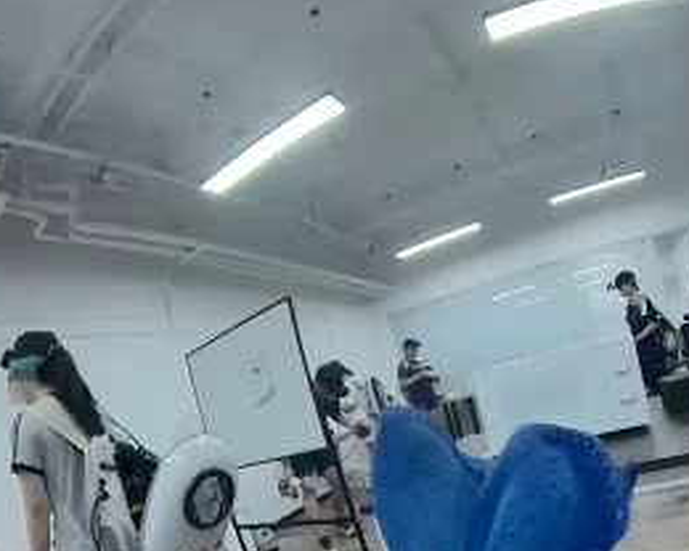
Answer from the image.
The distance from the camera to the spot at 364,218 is 6.2 meters.
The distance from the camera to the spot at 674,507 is 1.4 meters.
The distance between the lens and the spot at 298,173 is 4.9 meters.
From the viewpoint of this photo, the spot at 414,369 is 5.2 meters away.
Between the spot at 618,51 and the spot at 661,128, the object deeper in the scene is the spot at 661,128.
